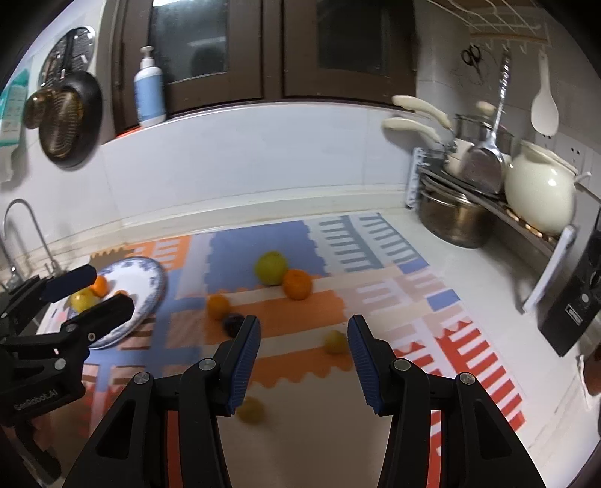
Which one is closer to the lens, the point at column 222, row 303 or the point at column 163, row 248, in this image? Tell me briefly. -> Should be the point at column 222, row 303.
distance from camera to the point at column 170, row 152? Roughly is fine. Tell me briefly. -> Around 37cm.
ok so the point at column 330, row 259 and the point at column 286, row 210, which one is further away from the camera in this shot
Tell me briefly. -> Looks like the point at column 286, row 210.
